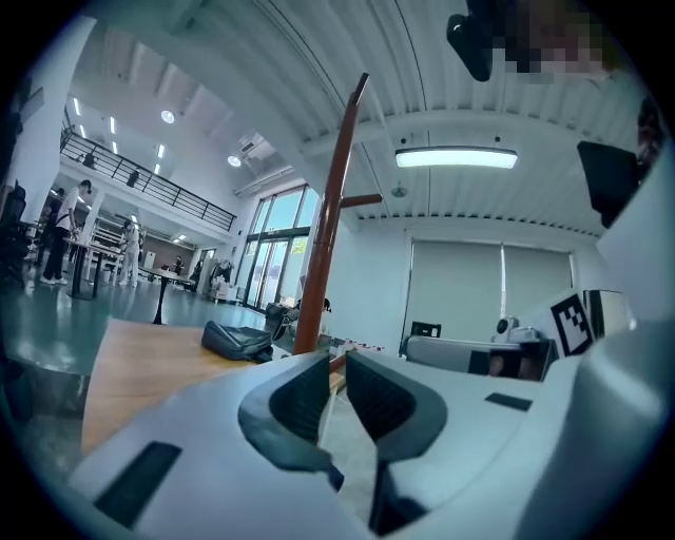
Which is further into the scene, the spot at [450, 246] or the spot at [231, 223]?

spot at [231, 223]

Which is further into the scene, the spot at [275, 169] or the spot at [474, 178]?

spot at [275, 169]

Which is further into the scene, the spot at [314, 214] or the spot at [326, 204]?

spot at [314, 214]

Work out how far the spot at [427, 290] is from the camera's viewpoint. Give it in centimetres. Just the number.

271

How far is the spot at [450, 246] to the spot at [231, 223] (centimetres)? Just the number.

775

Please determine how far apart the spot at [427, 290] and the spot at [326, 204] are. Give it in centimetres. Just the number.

302

